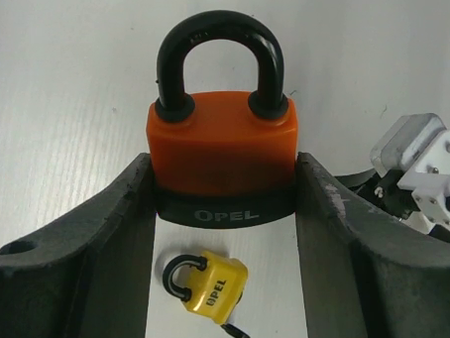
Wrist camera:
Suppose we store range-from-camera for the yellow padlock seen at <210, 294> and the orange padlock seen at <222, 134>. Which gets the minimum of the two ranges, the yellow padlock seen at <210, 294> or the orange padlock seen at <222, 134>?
the orange padlock
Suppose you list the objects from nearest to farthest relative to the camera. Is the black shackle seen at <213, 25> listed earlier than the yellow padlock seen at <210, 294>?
yes
